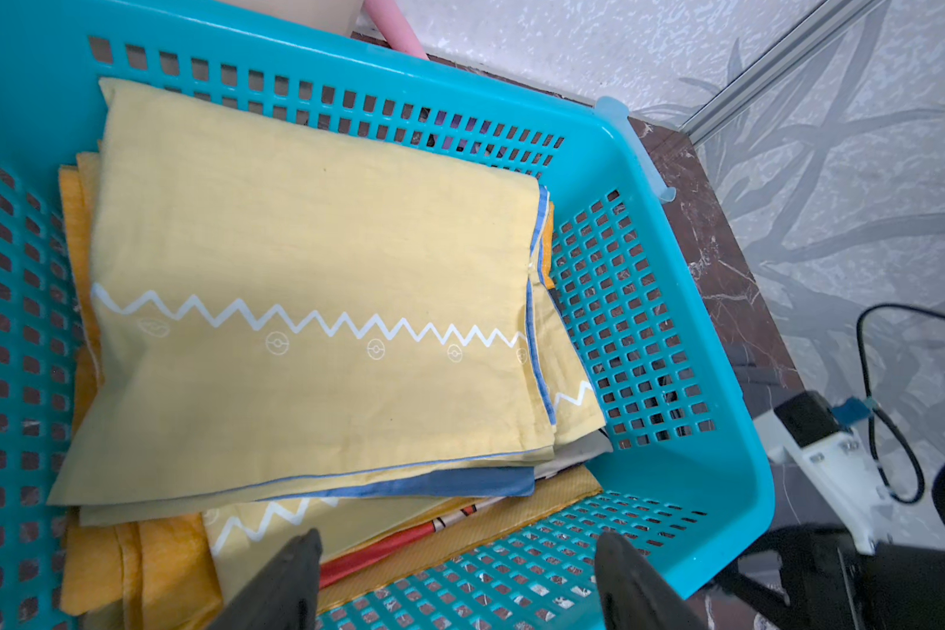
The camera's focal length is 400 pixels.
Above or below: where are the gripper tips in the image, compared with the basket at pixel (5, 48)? Below.
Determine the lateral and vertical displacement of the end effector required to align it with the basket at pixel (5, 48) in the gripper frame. Left by 15.9 cm and up by 10.8 cm.
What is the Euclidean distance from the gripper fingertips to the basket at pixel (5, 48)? 21.8 cm.
